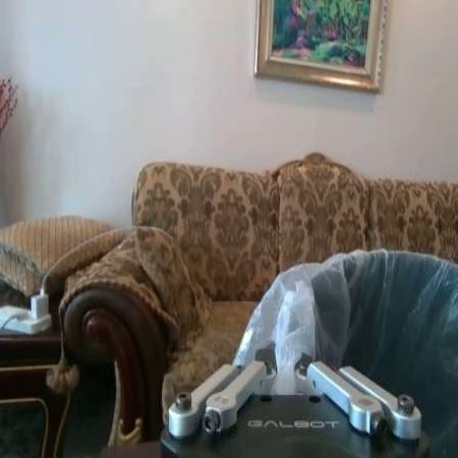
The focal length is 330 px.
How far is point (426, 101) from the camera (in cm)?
220.6
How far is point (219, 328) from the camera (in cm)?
139.2
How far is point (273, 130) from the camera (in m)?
2.040
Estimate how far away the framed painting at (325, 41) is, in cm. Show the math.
Real size ≈ 79.4 cm
Opposite edges: (257, 36), (383, 46)
Size in pixels = sqrt((383 - 257)^2 + (46 - 36)^2) = 126 px
Distance from the camera = focal length * real size / size in pixels = 330 * 79.4 / 126 = 208.0 cm
